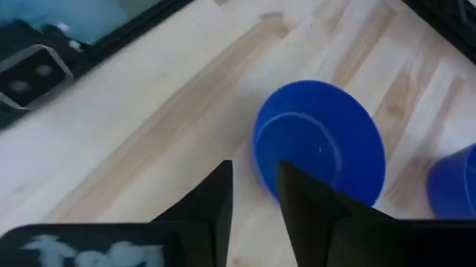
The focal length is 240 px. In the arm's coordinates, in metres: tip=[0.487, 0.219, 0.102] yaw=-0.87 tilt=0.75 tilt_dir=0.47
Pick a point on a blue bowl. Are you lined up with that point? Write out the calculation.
Blue bowl: at (320, 141)
Where the gripper would land if lowered vertically: (223, 198)
Gap right in the picture ~ 0.099 m
Gap up in the picture ~ 0.058 m
Picture right, in the arm's axes = (cos(yaw), sin(yaw)) = (cos(-0.87), sin(-0.87)) = (0.645, -0.764)
Picture up, in the arm's axes = (-sin(yaw), cos(yaw)) = (0.764, 0.645)
Move = gap right * picture right + gap up * picture up = 0.099 * (0.645, -0.764) + 0.058 * (0.764, 0.645) = (0.108, -0.038) m
Target = tip + move = (0.487, 0.219) + (0.108, -0.038) = (0.595, 0.181) m
Distance to move = sqrt(0.108**2 + (-0.038)**2) = 0.114 m
Lined up (within 0.02 m)? 0.114 >= 0.02, so no
